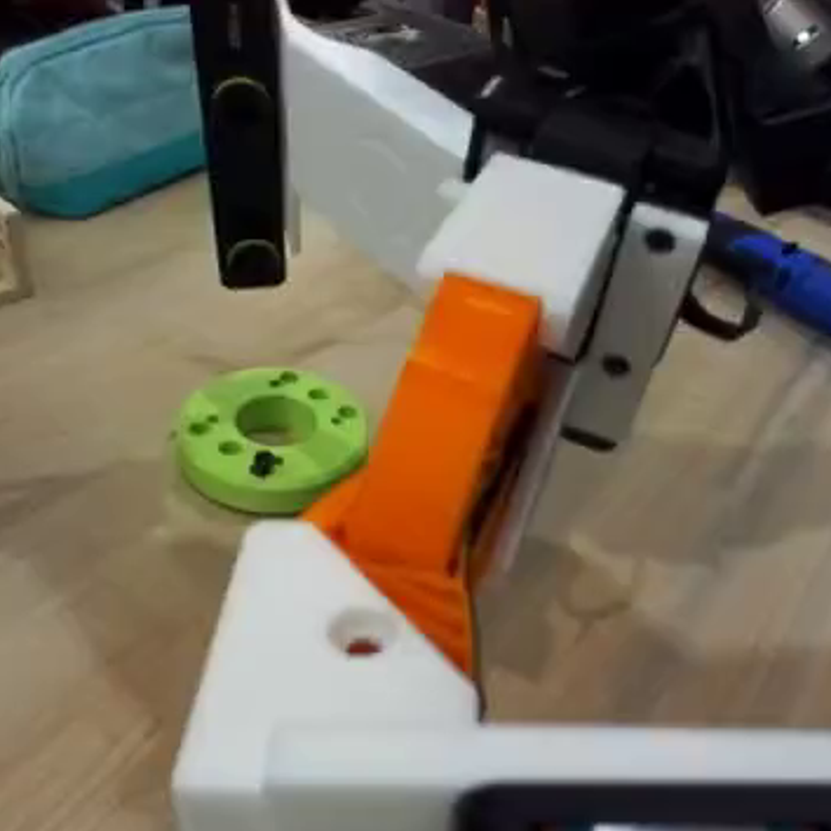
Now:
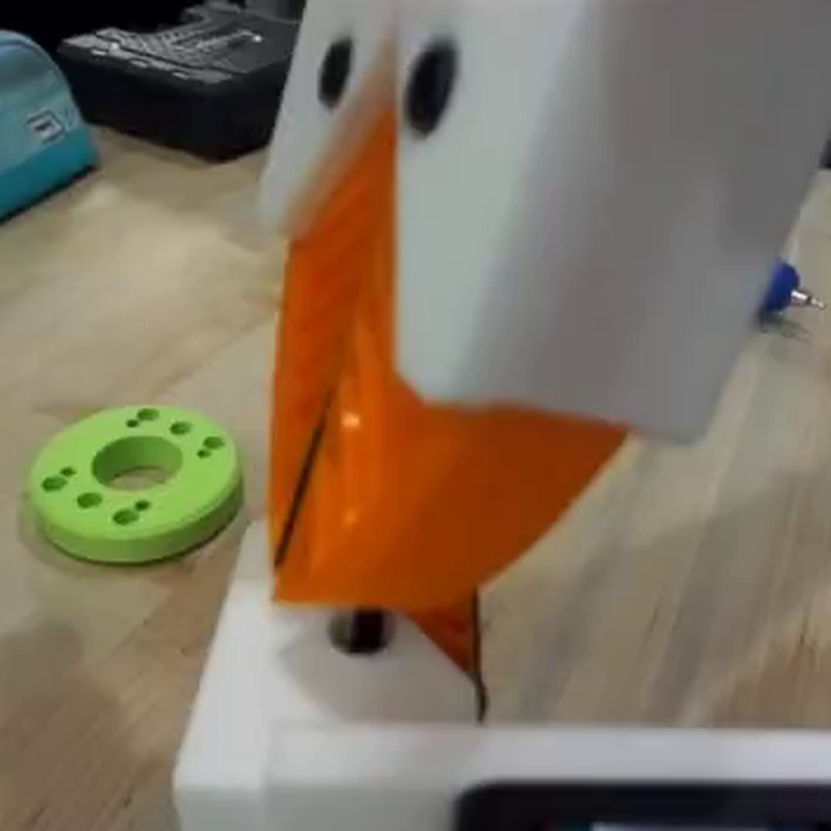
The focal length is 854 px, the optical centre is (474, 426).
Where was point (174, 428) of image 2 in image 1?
[312, 393]
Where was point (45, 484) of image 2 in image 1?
[191, 428]
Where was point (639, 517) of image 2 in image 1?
[749, 547]
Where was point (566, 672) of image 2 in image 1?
[660, 685]
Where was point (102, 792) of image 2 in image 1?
hidden
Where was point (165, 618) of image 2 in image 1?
hidden
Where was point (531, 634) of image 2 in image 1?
[629, 643]
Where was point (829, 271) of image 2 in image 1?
out of view
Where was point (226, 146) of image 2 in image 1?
hidden
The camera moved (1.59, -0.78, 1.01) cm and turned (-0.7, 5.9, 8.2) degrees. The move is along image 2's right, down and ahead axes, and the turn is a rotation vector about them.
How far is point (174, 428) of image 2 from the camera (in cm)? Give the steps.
Match in image 1: (312, 393)
Lens distortion: small
Without the rotation = (312, 393) rotated by (0.7, -5.9, -8.2) degrees = (215, 412)
Disparity in x = 215 − 174 = 41 px
Pixels from centre = 215 − 474 = -259 px
Depth = (focal length × move right − pixels from centre × move ahead) / disparity = (854 × 1.59 − (-259) × 1.01) / 41 = (1357.86 − (-261.59)) / 41 = 1619.45 / 41 = 39.5 cm
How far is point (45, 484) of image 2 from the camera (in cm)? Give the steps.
Match in image 1: (191, 428)
Lens distortion: small
Without the rotation = (191, 428) rotated by (0.7, -5.9, -8.2) degrees = (93, 466)
Disparity in x = 93 − 45 = 48 px
Pixels from centre = 93 − 474 = -381 px
Depth = (focal length × move right − pixels from centre × move ahead) / disparity = (854 × 1.59 − (-381) × 1.01) / 48 = (1357.86 − (-384.81)) / 48 = 1742.67 / 48 = 36.3 cm
